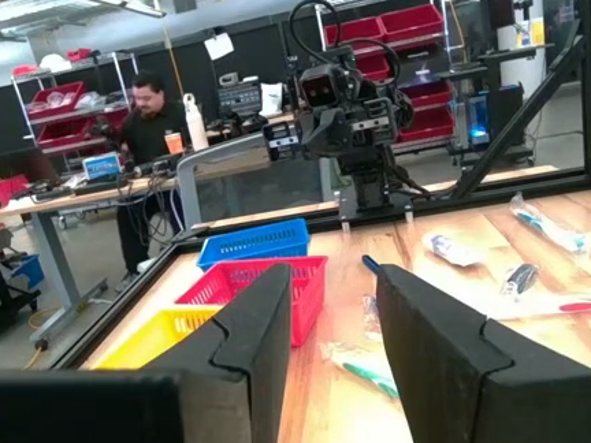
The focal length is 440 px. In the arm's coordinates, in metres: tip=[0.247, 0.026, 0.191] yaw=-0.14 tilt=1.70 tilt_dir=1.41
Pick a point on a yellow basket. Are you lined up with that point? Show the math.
Yellow basket: pixel (175, 321)
Where the gripper would land, going straight down: below the image
Error right in the image ~ -0.170 m
Error up in the image ~ 0.326 m
Image right, in the arm's axes = (cos(yaw), sin(yaw)) = (cos(-0.14), sin(-0.14)) = (0.990, -0.140)
Image up, in the arm's axes = (-sin(yaw), cos(yaw)) = (0.140, 0.990)
Move = error right * image right + error up * image up = -0.170 * (0.990, -0.140) + 0.326 * (0.140, 0.990) = (-0.123, 0.347) m
Target = tip + move = (0.247, 0.026) + (-0.123, 0.347) = (0.124, 0.373) m
Distance to move = sqrt((-0.123)**2 + 0.347**2) = 0.368 m
Lined up (within 0.02 m)? 0.368 >= 0.02, so no
